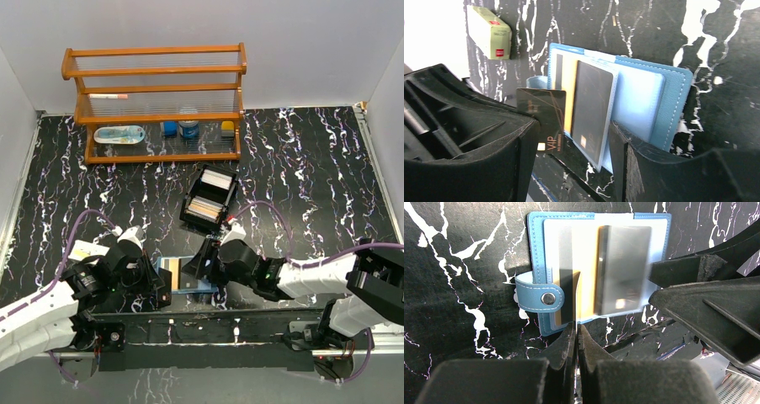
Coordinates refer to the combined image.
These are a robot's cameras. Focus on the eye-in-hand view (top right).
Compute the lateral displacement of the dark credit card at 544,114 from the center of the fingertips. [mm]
34 mm left

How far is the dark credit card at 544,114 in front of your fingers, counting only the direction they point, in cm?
approx. 3.8 cm

